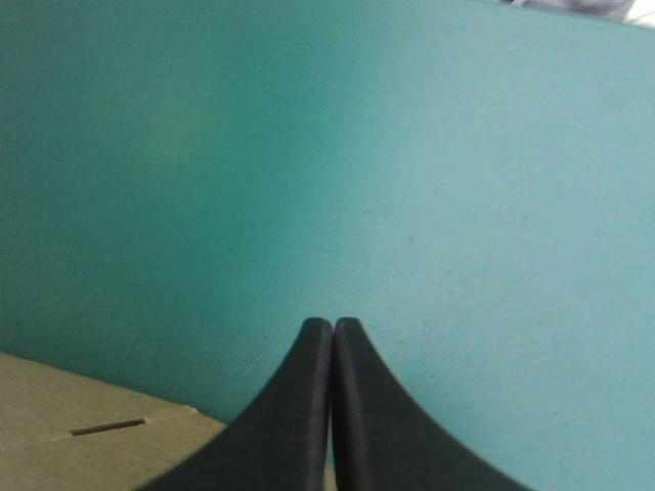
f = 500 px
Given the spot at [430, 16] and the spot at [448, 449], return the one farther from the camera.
The spot at [430, 16].
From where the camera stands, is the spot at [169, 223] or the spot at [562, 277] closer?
The spot at [562, 277].
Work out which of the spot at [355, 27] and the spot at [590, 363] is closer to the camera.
The spot at [590, 363].
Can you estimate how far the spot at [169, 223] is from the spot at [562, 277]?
0.264 metres.
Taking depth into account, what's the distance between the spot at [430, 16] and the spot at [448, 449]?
0.381 metres.
